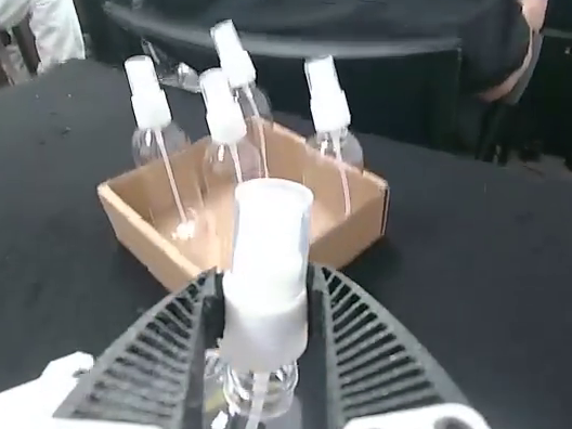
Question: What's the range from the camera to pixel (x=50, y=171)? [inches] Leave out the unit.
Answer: 17.4

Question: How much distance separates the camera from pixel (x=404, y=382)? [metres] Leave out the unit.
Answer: 0.091

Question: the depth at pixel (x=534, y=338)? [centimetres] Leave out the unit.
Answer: 29.0

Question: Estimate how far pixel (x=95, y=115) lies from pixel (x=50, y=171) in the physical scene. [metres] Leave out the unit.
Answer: 0.089

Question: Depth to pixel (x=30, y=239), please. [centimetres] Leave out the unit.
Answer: 38.0

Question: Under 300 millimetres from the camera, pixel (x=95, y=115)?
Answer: no

